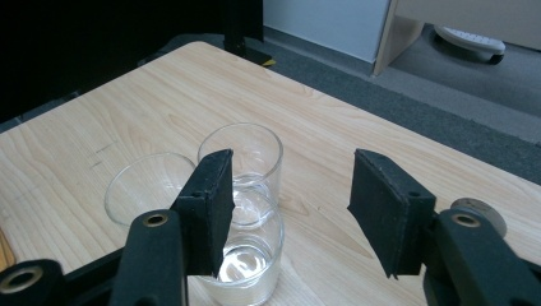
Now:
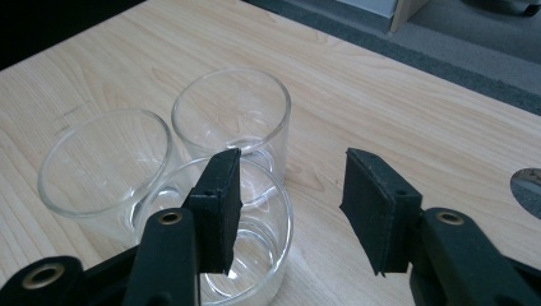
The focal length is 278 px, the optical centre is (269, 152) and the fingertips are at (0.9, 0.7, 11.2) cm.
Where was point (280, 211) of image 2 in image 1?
[275, 225]
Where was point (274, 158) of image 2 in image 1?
[270, 190]
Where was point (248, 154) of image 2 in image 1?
[250, 187]
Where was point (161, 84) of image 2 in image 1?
[177, 128]
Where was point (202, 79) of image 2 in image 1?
[219, 130]
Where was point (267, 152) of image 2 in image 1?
[265, 185]
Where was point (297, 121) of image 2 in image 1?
[288, 160]
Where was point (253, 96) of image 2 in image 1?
[254, 139]
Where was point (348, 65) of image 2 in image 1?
[329, 115]
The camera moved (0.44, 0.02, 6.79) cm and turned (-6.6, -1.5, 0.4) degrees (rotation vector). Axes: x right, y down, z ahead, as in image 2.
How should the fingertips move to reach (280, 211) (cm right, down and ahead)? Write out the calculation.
In image 1: (275, 225)
Lens distortion: small
With the camera's turn undone = (275, 225) rotated by (6.6, 1.5, -0.4) degrees = (282, 192)
Shift in y = 192 − 211 = -19 px
Pixels from centre = 192 − 152 = 40 px
Depth = (focal length × move down − pixels from centre × move ahead) / shift = (278 × 0.02 − 40 × 6.79) / (-19) = (5.56 − 271.6) / (-19) = -266.04 / (-19) = 14.0 cm
Right of the camera = (x − centre x) × depth / focal length = (280 − 269) × 14.0 / 278 = 0.6 cm
Down from the camera = (y − centre y) × depth / focal length = (211 − 152) × 14.0 / 278 = 3.0 cm
From the fingertips = (right, down, depth) − fingertips = (0.6, 3.0, 14.0) − (0.9, 0.7, 11.2) = (-0.3, 2.3, 2.8) cm
Between the fingers? no
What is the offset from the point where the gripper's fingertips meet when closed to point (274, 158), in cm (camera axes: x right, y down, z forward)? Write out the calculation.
In image 1: (270, 190)
Lens distortion: small
With the camera's turn undone = (270, 190) rotated by (6.6, 1.5, -0.4) degrees = (277, 158)
Shift in x = 277 − 274 = 3 px, too small to triangulate
Estimated depth ≈ 17.7 cm
Right of the camera = (x − centre x) × depth / focal length = (274 − 269) × 17.7 / 278 = 0.3 cm
Down from the camera = (y − centre y) × depth / focal length = (158 − 152) × 17.7 / 278 = 0.4 cm
From the fingertips = (right, down, depth) − fingertips = (0.3, 0.4, 17.7) − (0.9, 0.7, 11.2) = (-0.6, -0.3, 6.5) cm
Between the fingers? no
